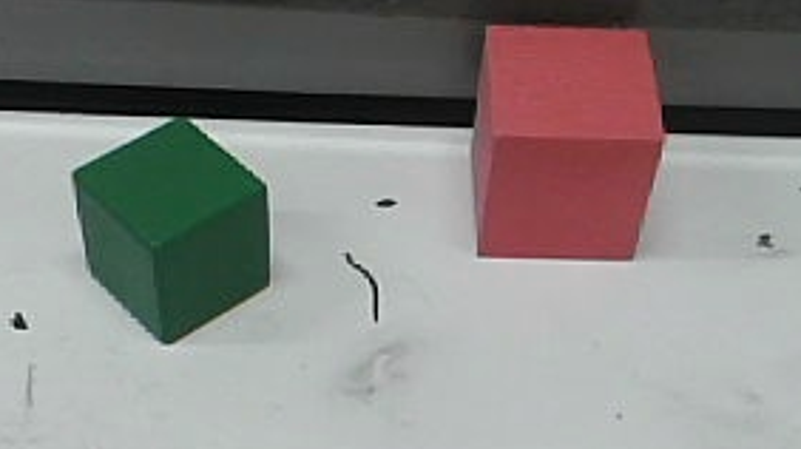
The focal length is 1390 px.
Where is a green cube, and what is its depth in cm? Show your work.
Location: (171, 211)
Endpoints: (133, 143), (221, 312)
Span in the image = sqrt((221 - 133)**2 + (312 - 143)**2) = 191 px
Real span ~ 6.4 cm
Depth = focal length * real span / span in the image = 1390 * 6.4 / 191 = 46.6 cm
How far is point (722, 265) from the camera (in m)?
0.520
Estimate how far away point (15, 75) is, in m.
0.554
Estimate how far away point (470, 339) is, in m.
0.493
